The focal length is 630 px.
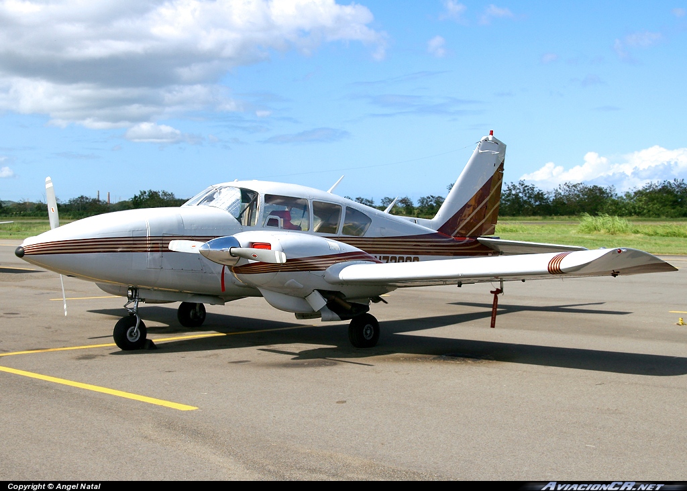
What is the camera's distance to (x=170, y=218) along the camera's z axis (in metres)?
9.13

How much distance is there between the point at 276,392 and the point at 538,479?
10.6 ft

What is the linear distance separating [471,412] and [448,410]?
0.72 ft

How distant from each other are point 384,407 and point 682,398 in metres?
3.18

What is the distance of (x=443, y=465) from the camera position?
4.57 meters

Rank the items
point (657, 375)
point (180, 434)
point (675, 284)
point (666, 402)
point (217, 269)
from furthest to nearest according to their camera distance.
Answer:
point (675, 284)
point (217, 269)
point (657, 375)
point (666, 402)
point (180, 434)

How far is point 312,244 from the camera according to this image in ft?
30.1

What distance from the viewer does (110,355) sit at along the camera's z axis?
28.3 feet

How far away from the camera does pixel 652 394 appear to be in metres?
6.78

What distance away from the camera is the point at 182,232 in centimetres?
912

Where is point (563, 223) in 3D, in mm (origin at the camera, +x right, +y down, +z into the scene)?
(26226, -2674, 74688)

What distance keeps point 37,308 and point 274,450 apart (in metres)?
10.6

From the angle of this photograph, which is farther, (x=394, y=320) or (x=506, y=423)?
(x=394, y=320)

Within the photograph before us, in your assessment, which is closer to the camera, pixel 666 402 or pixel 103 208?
pixel 666 402

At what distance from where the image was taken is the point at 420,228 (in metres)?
12.3

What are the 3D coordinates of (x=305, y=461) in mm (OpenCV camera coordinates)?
(-279, 1590, 4613)

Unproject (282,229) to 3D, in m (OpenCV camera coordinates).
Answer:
(-0.97, -0.25, 9.89)

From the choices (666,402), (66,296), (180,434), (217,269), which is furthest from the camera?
(66,296)

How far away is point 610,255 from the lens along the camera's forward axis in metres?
6.96

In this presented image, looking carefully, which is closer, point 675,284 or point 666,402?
point 666,402

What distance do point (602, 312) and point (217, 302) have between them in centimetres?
842

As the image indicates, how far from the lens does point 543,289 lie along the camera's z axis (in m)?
18.8

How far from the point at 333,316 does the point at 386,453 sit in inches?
180
